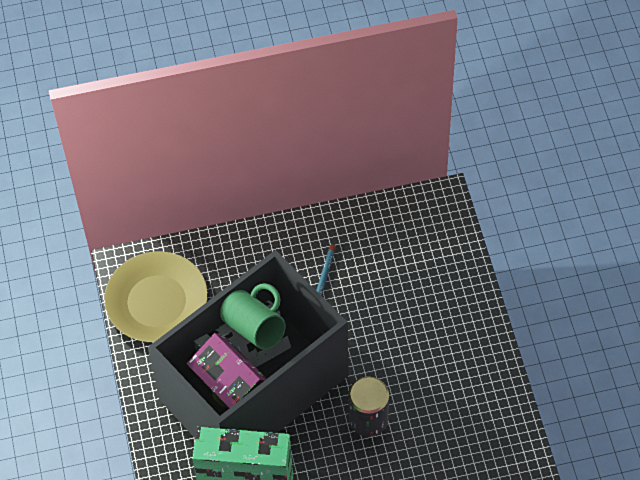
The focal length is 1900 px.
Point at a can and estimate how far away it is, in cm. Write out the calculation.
Pixel: (368, 406)
Edge pixels: (349, 407), (388, 407)
Apparent size = 388 - 349 = 39 px
True size ~ 7.1 cm
Distance = focal length * true size / apparent size = 1900 * 7.1 / 39 = 345.9 cm
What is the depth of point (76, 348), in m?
4.428
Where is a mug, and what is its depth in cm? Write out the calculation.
Pixel: (254, 317)
Edge pixels: (233, 293), (284, 331)
Apparent size = sqrt((284 - 233)**2 + (331 - 293)**2) = 64 px
True size ~ 11.7 cm
Distance = focal length * true size / apparent size = 1900 * 11.7 / 64 = 347.3 cm
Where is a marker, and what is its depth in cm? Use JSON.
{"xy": [326, 269], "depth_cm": 371.1}
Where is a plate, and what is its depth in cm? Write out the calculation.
Pixel: (153, 294)
Edge pixels: (112, 322), (190, 263)
Apparent size = sqrt((190 - 112)**2 + (322 - 263)**2) = 98 px
True size ~ 19.3 cm
Distance = focal length * true size / apparent size = 1900 * 19.3 / 98 = 374.2 cm
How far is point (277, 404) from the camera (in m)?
3.455
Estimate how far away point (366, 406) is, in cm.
345.5
